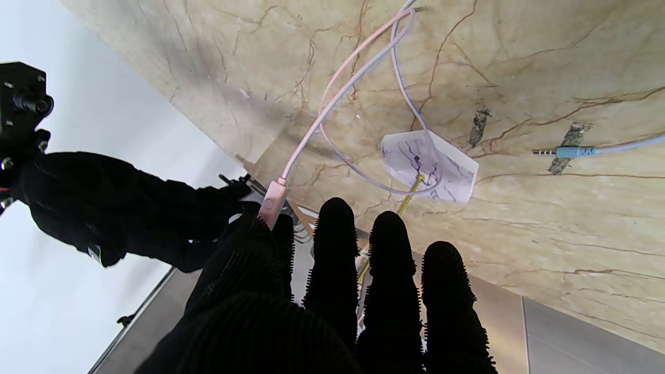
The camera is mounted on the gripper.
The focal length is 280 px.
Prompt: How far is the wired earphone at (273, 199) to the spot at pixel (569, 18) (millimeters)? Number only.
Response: 152

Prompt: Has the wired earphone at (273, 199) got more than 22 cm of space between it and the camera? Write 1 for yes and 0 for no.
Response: 0

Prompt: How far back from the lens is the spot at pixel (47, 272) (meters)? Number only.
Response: 1.333

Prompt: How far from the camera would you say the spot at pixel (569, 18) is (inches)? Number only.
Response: 4.8

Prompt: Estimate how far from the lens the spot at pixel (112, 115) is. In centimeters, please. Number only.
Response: 130.4

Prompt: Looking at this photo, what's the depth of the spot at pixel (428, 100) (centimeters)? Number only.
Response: 21.1

